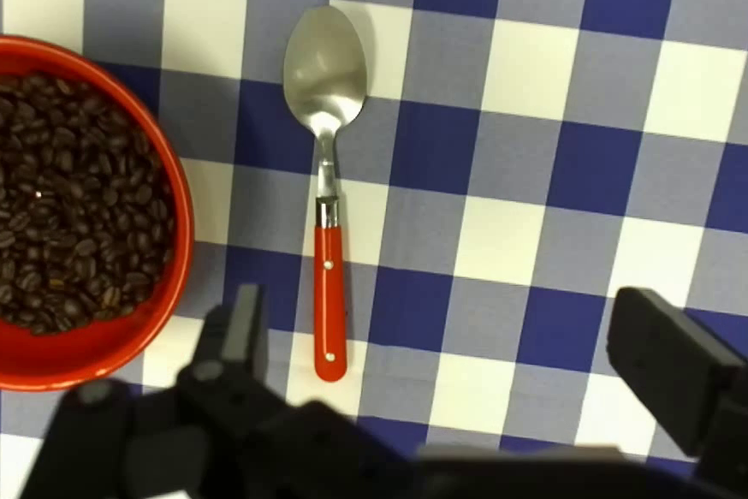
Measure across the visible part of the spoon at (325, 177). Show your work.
Actual span ≈ 18.9 cm
Endpoints: (325, 6), (325, 380)
Span in pixels = 380 - 6 = 374 px
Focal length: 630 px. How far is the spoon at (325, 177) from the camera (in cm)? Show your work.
Depth = focal length × actual span / span in pixels = 630 × 18.9 / 374 = 31.8 cm
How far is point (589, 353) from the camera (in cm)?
33.4
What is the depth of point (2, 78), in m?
0.299
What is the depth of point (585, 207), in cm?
31.7
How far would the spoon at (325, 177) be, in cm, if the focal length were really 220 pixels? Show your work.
Depth = focal length × actual span / span in pixels = 220 × 18.9 / 374 = 11.1 cm
